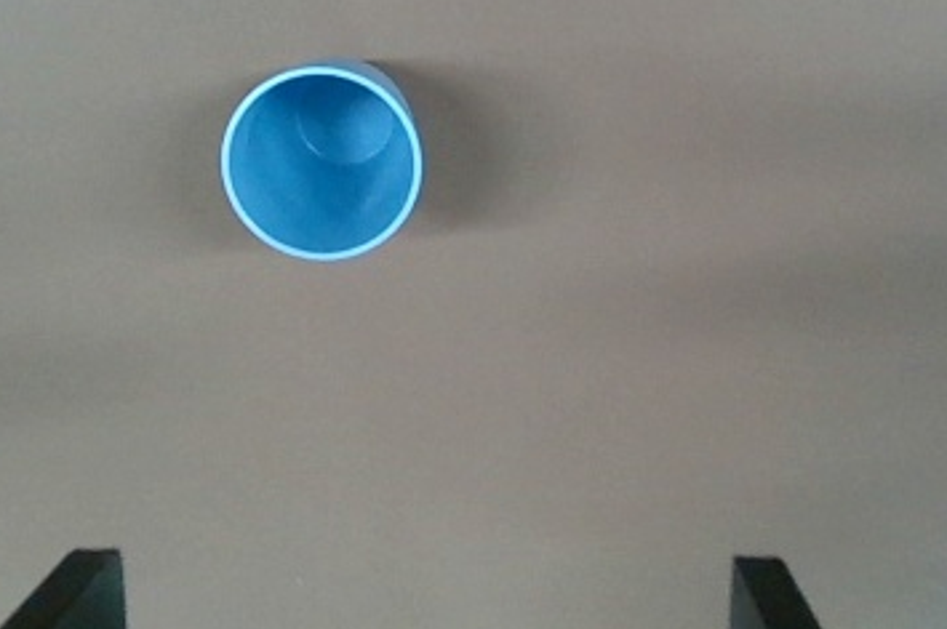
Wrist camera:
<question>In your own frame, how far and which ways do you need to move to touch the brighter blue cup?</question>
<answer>0.075 m left, 0.048 m up and 0.354 m forward</answer>
